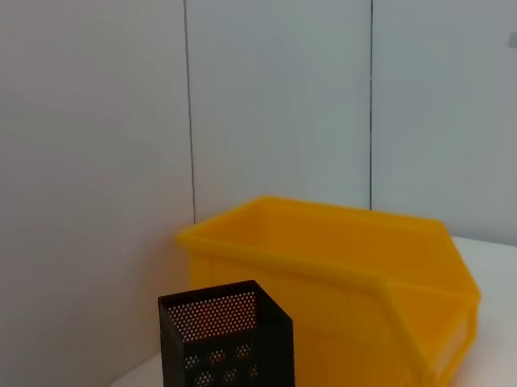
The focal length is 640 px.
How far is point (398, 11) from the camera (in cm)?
89.5
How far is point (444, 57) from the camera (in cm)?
87.1
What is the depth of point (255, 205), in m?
0.637
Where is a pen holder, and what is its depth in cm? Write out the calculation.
Location: (227, 335)
Edge pixels: (160, 333), (292, 333)
Size in pixels = 292 − 160 = 132 px
True size ≈ 8.7 cm
Depth = focal length × true size / size in pixels = 640 × 8.7 / 132 = 42.2 cm
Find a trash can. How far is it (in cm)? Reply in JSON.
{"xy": [341, 287], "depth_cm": 46.7}
